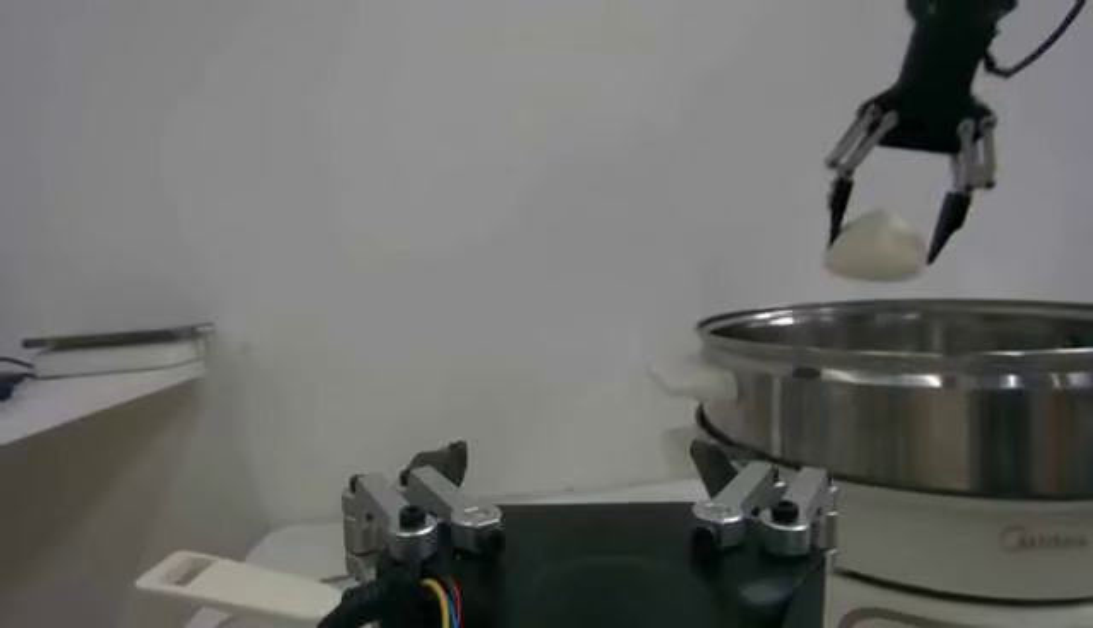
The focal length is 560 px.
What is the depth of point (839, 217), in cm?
46.3
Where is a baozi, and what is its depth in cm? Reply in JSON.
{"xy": [876, 244], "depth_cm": 44.9}
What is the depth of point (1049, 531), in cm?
26.4
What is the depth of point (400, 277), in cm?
65.0
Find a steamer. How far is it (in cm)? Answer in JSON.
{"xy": [924, 401], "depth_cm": 27.3}
